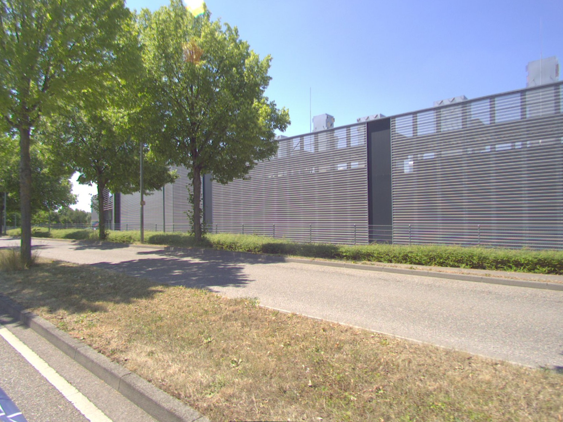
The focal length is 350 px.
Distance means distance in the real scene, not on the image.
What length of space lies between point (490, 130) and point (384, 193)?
6.09 meters

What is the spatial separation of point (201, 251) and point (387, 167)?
13255 millimetres

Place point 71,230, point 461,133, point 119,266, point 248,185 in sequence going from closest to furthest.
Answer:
point 119,266 < point 461,133 < point 248,185 < point 71,230

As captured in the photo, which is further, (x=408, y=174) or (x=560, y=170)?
(x=408, y=174)

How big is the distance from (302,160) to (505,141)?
1208cm

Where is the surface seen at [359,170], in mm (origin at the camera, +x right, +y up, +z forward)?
(4886, 2479, 22336)

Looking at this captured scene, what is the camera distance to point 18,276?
719 centimetres

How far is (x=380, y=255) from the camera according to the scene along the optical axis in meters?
13.1

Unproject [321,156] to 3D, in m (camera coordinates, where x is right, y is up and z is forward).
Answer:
(2.67, 3.59, 24.02)

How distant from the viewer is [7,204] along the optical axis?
35442 mm

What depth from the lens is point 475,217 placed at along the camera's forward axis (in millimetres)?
18242

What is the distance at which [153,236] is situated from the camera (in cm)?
2354

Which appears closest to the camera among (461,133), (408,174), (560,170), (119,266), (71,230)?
(119,266)

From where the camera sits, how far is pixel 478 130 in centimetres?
1819

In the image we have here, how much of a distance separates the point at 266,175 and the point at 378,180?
359 inches

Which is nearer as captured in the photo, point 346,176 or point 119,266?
point 119,266

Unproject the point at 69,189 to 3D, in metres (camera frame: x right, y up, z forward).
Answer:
(-19.14, 1.92, 30.83)

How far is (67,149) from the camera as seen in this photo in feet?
58.9

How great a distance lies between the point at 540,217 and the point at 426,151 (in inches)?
251

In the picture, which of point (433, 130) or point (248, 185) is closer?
point (433, 130)

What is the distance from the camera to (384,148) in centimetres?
2135

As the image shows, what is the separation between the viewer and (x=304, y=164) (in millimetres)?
25140

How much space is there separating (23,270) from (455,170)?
18977 mm
